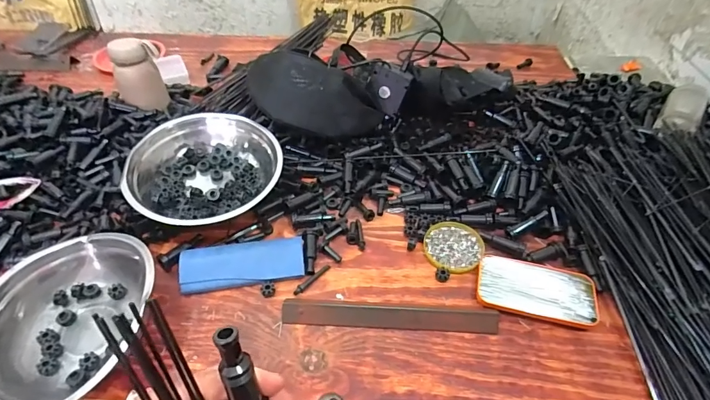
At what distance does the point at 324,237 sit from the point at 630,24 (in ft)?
3.682

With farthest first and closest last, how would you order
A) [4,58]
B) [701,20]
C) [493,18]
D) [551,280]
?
[493,18], [4,58], [701,20], [551,280]

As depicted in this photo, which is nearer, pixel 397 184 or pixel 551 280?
pixel 551 280

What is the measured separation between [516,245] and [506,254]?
0.061ft

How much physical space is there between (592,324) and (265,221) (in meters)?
0.451

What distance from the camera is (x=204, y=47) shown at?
104.3cm

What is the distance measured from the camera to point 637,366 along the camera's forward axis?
1.539 ft

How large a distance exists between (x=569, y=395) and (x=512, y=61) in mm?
792

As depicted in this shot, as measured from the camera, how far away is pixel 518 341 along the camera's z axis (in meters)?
0.498

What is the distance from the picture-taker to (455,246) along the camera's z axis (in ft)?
1.940

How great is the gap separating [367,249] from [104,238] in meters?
0.354

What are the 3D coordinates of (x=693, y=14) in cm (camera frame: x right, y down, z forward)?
(74.5, -40.9, 89.5)

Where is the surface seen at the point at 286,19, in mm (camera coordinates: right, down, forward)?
(-313, -827, 1862)

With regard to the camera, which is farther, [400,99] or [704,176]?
[400,99]

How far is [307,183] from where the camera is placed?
668 mm

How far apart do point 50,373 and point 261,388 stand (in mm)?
375

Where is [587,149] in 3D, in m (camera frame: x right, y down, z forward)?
(0.397, -0.087, 0.694)

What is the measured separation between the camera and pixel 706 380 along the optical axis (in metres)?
0.445

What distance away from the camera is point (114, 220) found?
61.3 centimetres

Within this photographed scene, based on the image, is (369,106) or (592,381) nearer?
(592,381)

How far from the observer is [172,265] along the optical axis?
55.7 cm

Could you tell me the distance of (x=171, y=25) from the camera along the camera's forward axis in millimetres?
1947

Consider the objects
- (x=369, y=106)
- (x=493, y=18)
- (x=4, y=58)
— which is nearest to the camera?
(x=369, y=106)
